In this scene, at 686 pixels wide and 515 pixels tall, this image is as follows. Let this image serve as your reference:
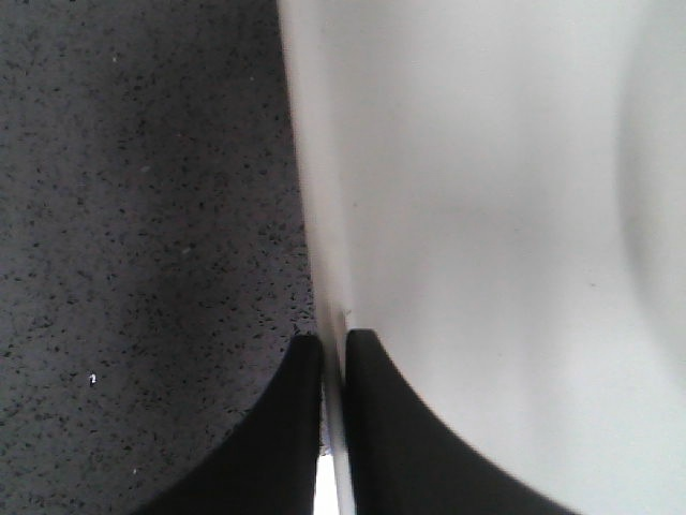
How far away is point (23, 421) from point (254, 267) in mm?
114

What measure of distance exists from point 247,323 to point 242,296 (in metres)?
0.012

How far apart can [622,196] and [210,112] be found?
0.161 meters

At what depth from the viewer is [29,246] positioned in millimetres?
223

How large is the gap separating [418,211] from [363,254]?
24mm

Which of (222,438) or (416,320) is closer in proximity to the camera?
(416,320)

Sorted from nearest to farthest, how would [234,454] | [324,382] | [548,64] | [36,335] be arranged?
[234,454]
[324,382]
[548,64]
[36,335]

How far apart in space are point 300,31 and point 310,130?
0.125 feet

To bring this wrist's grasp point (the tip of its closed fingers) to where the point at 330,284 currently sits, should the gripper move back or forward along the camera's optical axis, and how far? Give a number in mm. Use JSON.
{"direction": "forward", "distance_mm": 44}

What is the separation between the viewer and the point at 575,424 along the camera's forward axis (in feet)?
0.524

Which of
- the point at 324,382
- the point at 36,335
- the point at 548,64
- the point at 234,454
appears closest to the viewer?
the point at 234,454

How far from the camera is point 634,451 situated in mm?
161

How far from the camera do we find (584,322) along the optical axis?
17.3 cm

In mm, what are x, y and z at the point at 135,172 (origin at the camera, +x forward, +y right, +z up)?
(226, -83, 25)

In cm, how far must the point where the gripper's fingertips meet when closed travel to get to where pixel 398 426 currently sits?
4.2

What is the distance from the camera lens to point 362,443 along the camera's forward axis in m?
0.088

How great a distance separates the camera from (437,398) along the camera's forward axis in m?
0.176

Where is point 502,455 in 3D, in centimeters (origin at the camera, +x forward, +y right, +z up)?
(15.7, 5.0, -6.5)

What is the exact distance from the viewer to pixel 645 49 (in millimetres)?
169

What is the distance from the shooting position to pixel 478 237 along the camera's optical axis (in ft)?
0.600

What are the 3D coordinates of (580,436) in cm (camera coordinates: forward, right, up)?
(16.0, 7.4, -6.1)

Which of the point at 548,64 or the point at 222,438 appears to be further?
the point at 222,438

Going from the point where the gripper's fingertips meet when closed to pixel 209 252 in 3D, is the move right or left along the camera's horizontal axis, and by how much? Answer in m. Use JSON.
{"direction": "left", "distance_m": 0.052}

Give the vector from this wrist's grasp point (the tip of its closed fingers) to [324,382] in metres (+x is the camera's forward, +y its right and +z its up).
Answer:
(0.006, -0.002, -0.005)

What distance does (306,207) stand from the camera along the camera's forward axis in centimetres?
22.9

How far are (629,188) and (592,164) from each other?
1.6 cm
